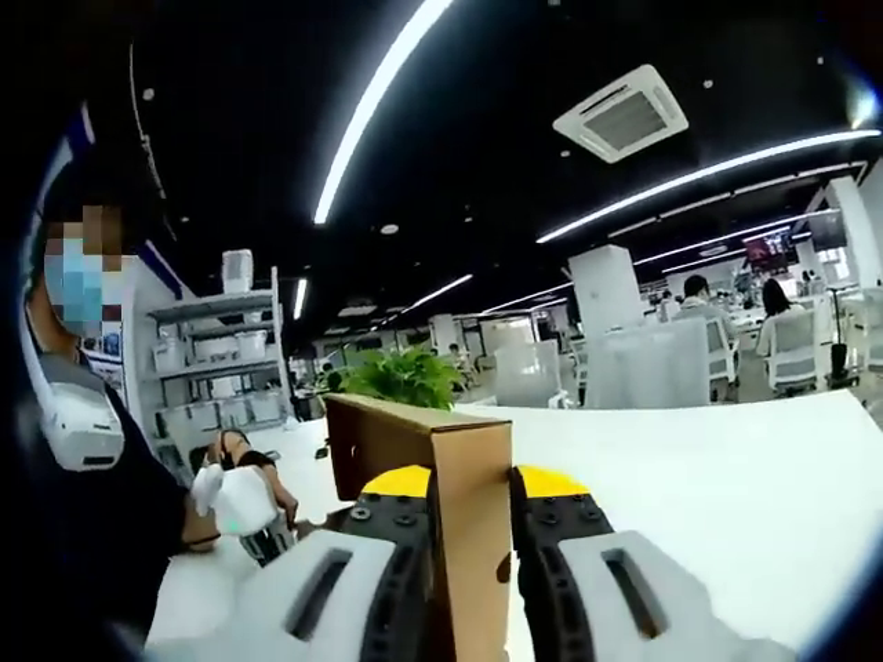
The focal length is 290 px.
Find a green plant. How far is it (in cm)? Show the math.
Location: (411, 375)
Edges: (359, 366), (453, 383)
Span in the image = √((453 − 359)² + (383 − 366)²) = 96 px
Actual span ≈ 26.5 cm
Distance from the camera = focal length × actual span / span in the image = 290 × 26.5 / 96 = 80.1 cm
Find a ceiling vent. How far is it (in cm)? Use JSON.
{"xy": [632, 113], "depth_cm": 145.6}
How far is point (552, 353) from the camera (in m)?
1.76
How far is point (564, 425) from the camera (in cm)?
81.0
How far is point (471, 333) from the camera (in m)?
4.95
